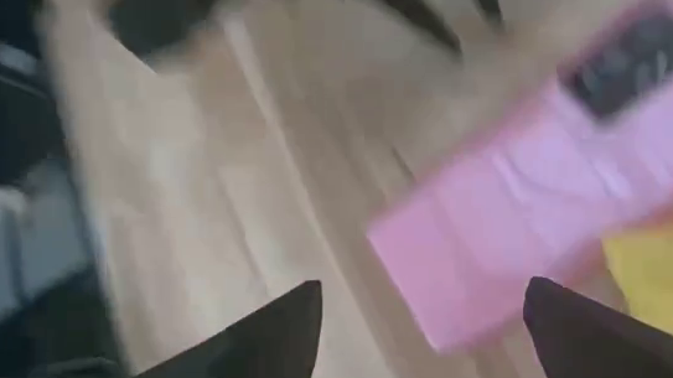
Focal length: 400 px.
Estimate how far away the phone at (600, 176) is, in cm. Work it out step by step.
Actual size ≈ 6.3 cm
Opposite edges: (540, 94), (636, 225)
Size in pixels = √((636 − 540)² + (225 − 94)²) = 162 px
Distance = focal length × actual size / size in pixels = 400 × 6.3 / 162 = 15.6 cm
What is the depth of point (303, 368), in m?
0.088
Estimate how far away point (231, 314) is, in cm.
23.7
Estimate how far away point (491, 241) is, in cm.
16.8
